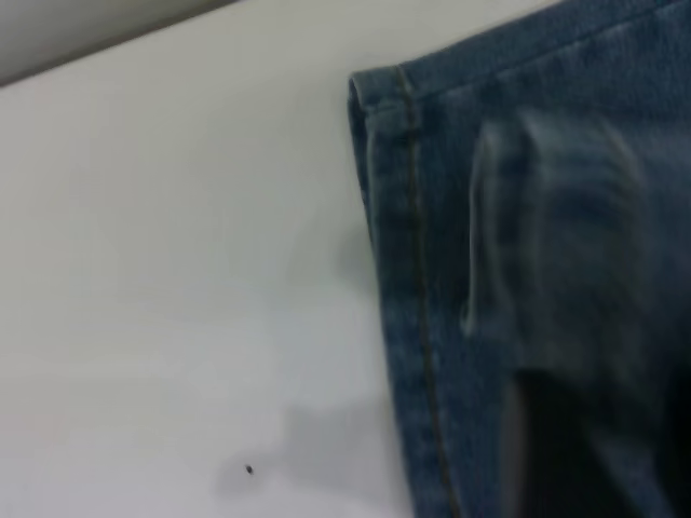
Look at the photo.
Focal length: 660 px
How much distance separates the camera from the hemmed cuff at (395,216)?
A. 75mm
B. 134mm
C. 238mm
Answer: C.
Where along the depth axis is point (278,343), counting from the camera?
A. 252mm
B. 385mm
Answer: A.
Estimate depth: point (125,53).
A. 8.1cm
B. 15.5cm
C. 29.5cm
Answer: C.
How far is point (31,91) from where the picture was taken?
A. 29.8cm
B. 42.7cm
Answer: A.
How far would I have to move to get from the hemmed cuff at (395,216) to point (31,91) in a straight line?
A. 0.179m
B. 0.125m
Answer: A.
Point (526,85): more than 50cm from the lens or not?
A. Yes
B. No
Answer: B.
